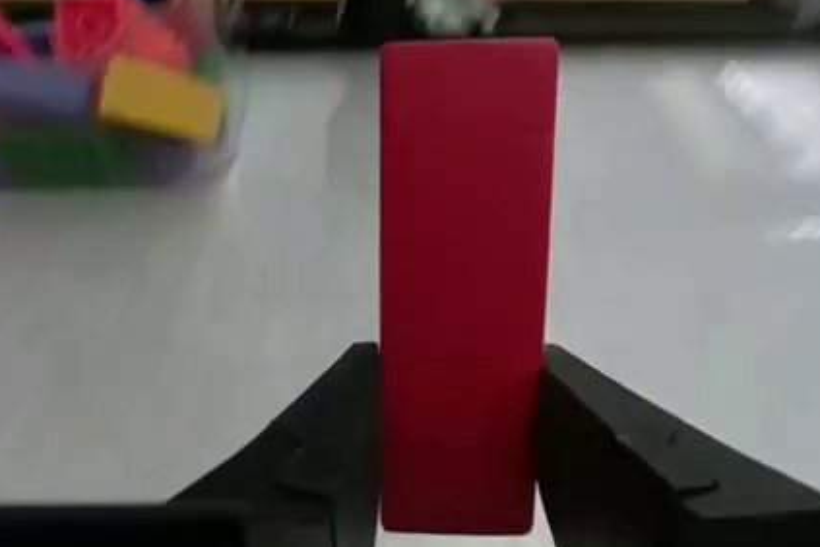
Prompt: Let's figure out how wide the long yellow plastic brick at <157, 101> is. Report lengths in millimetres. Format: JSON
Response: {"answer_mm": 34}

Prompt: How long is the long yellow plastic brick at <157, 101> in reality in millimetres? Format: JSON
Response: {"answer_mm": 60}

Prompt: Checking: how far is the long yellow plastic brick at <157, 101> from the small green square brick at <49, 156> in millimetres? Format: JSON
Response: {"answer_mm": 69}

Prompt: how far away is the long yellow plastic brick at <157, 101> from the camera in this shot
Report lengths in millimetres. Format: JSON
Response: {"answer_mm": 332}

